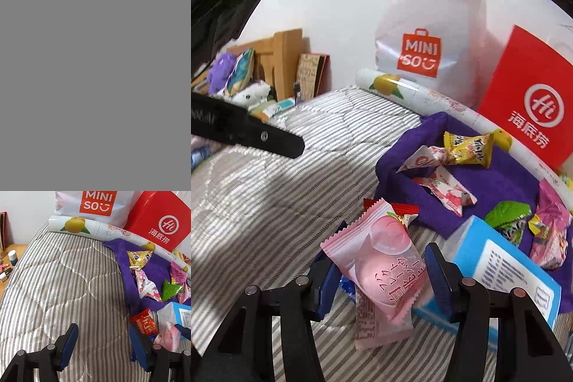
[request] I need to know: is the spot at (37, 353) nearer the camera than the pink pack at pixel (167, 334) is? Yes or no?
[reply] yes
[request] I'd like the distance from the camera to the red packet at pixel (144, 321). (in cm)
[reply] 18.8
[request] Can you tell me whether the spot at (183, 269) or the red paper bag at pixel (162, 218) is closer to the camera?
[reply] red paper bag at pixel (162, 218)
[request] How far back from the lens is the spot at (98, 302), in cm?
[reply] 21.1
[request] Which would the camera see as farther away: the spot at (49, 268) or the spot at (123, 238)?
[reply] spot at (123, 238)
[request] what's the real distance the red paper bag at pixel (162, 218) to the red packet at pixel (144, 321)
(in cm)
[reply] 34.1
[request] I'd like the distance from the camera to the spot at (146, 242). (in cm)
[reply] 31.1
